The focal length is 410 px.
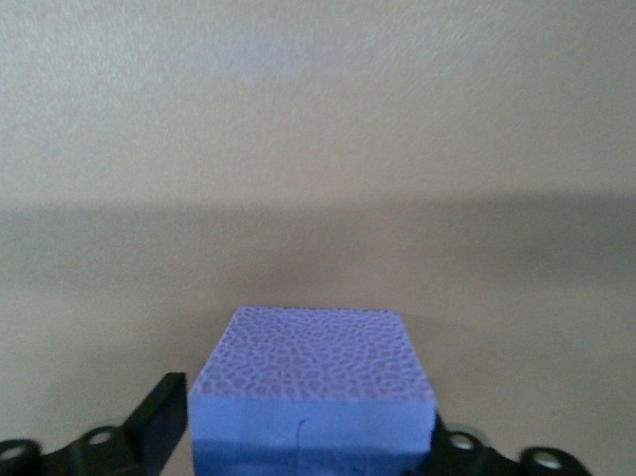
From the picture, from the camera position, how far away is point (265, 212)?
0.460 ft

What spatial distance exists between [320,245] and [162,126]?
6.6 centimetres

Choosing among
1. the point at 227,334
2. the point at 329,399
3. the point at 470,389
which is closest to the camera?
the point at 329,399

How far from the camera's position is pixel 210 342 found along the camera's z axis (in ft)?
0.502

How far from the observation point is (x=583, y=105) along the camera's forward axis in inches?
5.07

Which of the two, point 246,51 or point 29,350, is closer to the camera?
point 246,51

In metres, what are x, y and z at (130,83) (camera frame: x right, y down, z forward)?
(-0.060, -0.049, 0.131)

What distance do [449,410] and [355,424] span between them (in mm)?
80

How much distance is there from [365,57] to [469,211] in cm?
6.1

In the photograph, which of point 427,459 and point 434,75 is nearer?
point 427,459

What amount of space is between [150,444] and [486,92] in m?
0.148

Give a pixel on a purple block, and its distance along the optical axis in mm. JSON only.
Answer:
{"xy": [313, 396], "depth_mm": 95}

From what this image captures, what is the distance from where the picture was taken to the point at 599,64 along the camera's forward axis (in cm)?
12.6

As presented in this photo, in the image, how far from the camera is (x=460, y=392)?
0.511 feet

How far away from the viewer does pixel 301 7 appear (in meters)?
0.124

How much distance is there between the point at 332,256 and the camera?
0.143m

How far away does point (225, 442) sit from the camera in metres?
0.096

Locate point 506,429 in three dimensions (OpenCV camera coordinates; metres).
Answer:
(0.075, 0.076, 0.160)
